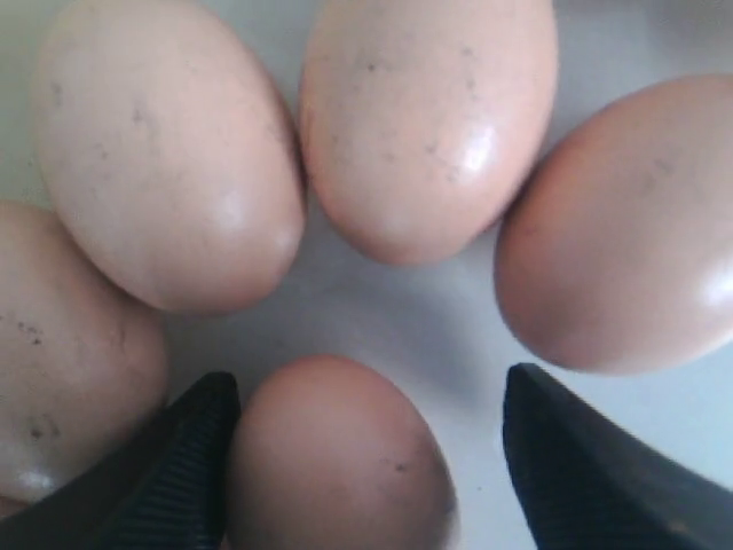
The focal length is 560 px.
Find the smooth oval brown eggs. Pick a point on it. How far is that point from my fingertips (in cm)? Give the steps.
Where the fingertips would meet: at (372, 411), depth ~ 12.0 cm
Smooth oval brown eggs: at (338, 460), depth ~ 8.6 cm
Ahead = object depth - fingertip depth = 8.6 - 12.0 = -3.4 cm
Right of the fingertips ~ -0.6 cm
Down from the fingertips ~ -0.2 cm
Total distance = sqrt(ahead**2 + right**2 + down**2) = sqrt((-3.4)**2 + (-0.6)**2 + (-0.2)**2) = 3.5 cm
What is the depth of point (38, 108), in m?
0.09
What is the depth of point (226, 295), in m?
0.09
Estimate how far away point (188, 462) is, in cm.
9.1
